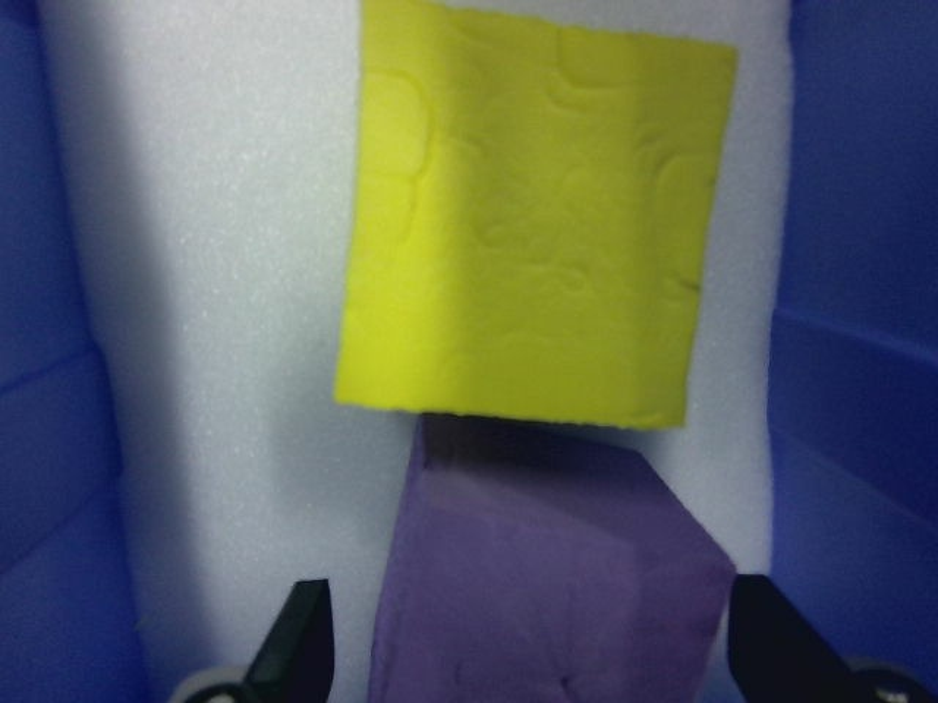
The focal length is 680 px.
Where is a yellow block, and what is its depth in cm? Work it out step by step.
Location: (538, 157)
Opposite edges: (358, 201), (707, 227)
Size in the image = √((707 - 358)² + (227 - 201)²) = 350 px
Physical size ≈ 5.5 cm
Depth = focal length · physical size / size in the image = 680 · 5.5 / 350 = 10.7 cm
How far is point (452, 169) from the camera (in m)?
0.10
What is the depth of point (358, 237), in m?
0.10
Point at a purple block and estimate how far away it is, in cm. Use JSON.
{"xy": [551, 577], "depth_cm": 11.9}
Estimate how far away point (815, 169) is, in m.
0.16
